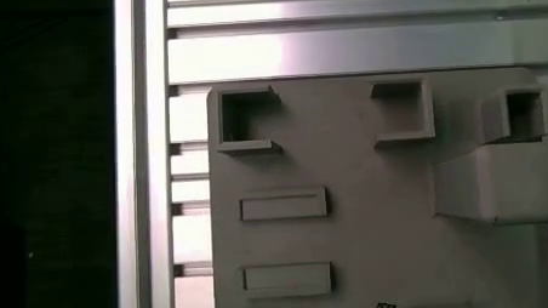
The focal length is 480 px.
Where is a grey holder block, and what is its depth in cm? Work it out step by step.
Position in the image: (500, 184)
Edges: (494, 145), (498, 223)
Span in the image = √((498 - 494)² + (223 - 145)²) = 78 px
Physical span ≈ 2.8 cm
Distance from the camera = focal length × physical span / span in the image = 480 × 2.8 / 78 = 17.2 cm
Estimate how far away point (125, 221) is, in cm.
31.5
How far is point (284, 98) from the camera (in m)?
0.317
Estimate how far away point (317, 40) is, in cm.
32.6
